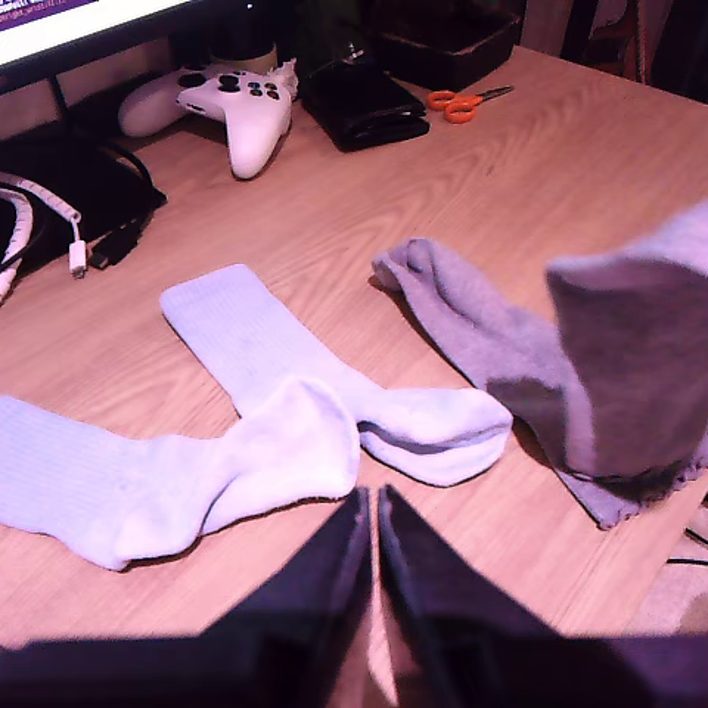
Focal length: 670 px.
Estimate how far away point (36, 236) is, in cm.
48.5
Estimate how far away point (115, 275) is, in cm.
48.5
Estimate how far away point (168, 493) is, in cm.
34.8
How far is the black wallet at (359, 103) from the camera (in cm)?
62.3
